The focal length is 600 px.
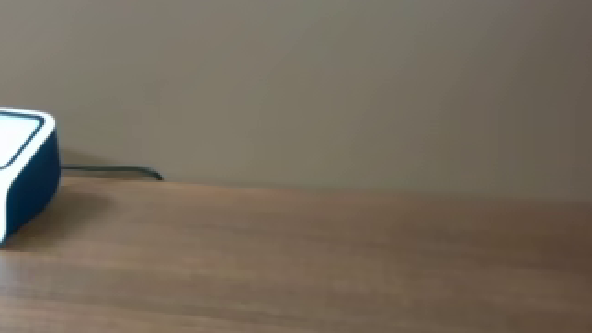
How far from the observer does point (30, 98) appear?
23.42 inches

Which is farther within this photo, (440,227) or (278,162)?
(278,162)

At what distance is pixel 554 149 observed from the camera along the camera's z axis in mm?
633

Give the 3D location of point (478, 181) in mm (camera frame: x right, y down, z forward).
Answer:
(178, 16, 643)

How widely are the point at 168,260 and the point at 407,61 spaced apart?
0.290 meters

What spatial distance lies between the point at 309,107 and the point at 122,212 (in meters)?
0.211

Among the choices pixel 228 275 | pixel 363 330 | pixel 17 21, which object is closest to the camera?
pixel 363 330

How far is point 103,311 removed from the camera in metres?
0.411

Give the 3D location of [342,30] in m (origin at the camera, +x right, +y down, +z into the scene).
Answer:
(0.040, -0.125, 0.579)

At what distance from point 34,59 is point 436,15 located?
1.277 ft

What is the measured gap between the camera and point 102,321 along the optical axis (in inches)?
15.80

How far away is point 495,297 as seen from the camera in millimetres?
479

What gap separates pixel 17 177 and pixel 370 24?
34.6cm

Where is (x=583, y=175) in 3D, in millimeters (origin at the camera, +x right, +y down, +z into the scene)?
(273, 11, 644)

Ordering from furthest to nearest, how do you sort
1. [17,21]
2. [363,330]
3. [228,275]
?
1. [17,21]
2. [228,275]
3. [363,330]

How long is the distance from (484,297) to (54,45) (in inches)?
17.74

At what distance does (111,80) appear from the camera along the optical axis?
0.590m

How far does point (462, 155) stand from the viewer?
63.2 cm

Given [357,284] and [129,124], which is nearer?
[357,284]

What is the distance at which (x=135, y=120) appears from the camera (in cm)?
60.8

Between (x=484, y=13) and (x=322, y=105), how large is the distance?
0.527 feet

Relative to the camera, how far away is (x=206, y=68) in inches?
23.17
